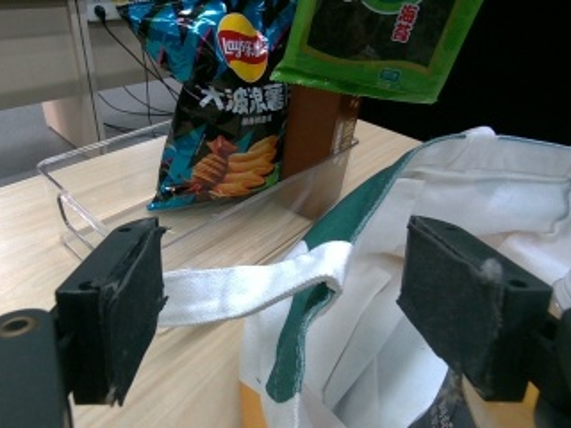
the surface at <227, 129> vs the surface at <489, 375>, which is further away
the surface at <227, 129>

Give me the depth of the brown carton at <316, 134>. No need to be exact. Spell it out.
three hundred fifty-six millimetres

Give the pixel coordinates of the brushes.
not in view

